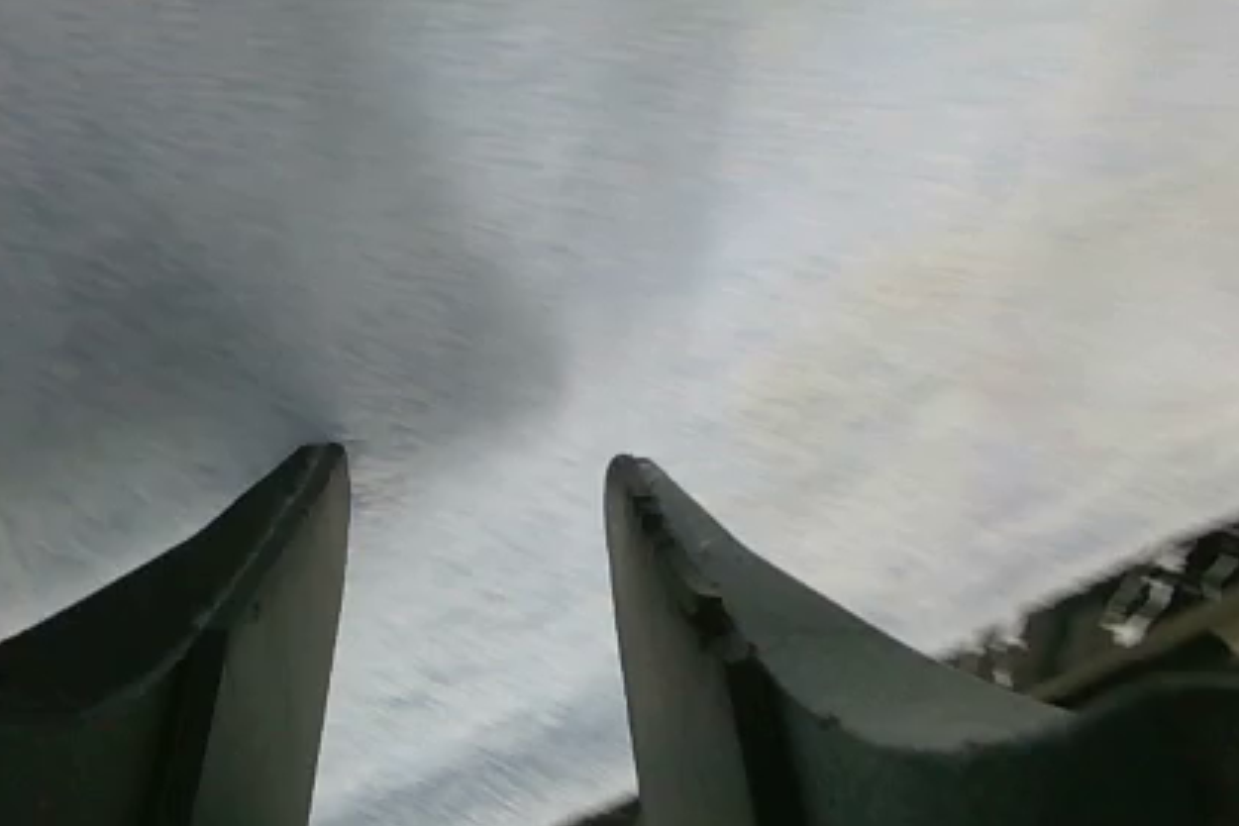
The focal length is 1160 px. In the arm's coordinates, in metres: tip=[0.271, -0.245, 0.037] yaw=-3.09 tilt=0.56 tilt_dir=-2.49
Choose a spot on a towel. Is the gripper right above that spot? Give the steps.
Towel: at (877, 117)
Going straight down, the gripper lands at: (418, 416)
Error right in the image ≈ 0.074 m
Error up in the image ≈ 0.033 m
Image right, in the arm's axes = (cos(yaw), sin(yaw)) = (cos(-3.09), sin(-3.09)) = (-0.999, -0.052)
Image up, in the arm's axes = (-sin(yaw), cos(yaw)) = (0.052, -0.999)
Move = error right × image right + error up × image up = 0.074 × (-0.999, -0.052) + 0.033 × (0.052, -0.999) = (-0.072, -0.037) m
Target = tip + move = (0.271, -0.245) + (-0.072, -0.037) = (0.199, -0.282) m
Length of the move = √((-0.072)² + (-0.037)²) = 0.081 m
Lined up (within 0.02 m)? 0.081 ≥ 0.02, so no
